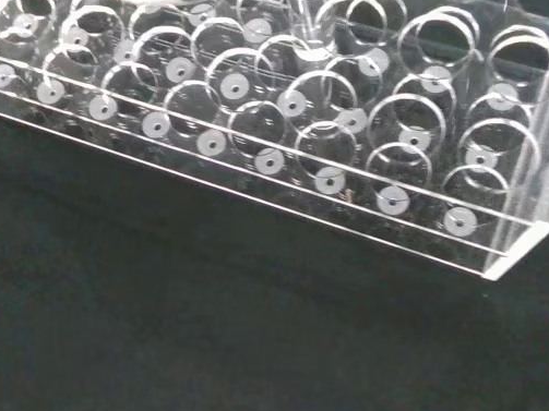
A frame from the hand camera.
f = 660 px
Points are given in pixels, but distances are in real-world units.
[request] Tell me how far it is between pixel (x=245, y=127) and pixel (x=157, y=210). Roughly is fine. Tell me briefly.
[reply] Somewhere around 47 millimetres.
[request] What's the z-distance of pixel (x=157, y=210) from the camera? Roughly is fine. Tell me briefly.
[reply] 252 millimetres.
[request] For my depth test, please say which of pixel (x=63, y=91) and pixel (x=241, y=372) is the farther object. Answer in a sentence.
[reply] Pixel (x=63, y=91) is further.
[request] What's the depth of pixel (x=34, y=110) in this frame? Roughly is fine. Tell me briefly.
[reply] Around 270 millimetres.
[request] Camera distance of pixel (x=245, y=127)? Roughly is fine. Answer in a sentence.
[reply] The depth is 243 millimetres.
[request] How much distance separates the camera from pixel (x=204, y=173)? Roughly is fine. Tell me briefly.
[reply] Looks like 254 millimetres.
